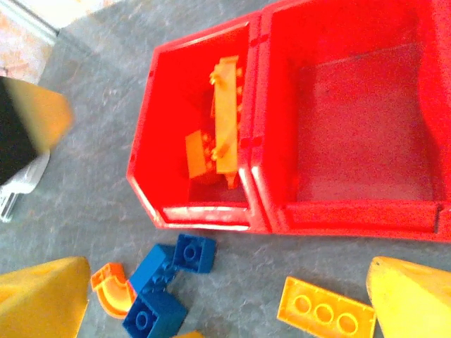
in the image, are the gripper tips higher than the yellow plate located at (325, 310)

Yes.

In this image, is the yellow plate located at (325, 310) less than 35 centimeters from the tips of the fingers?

Yes.

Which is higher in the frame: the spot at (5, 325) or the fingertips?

The fingertips.

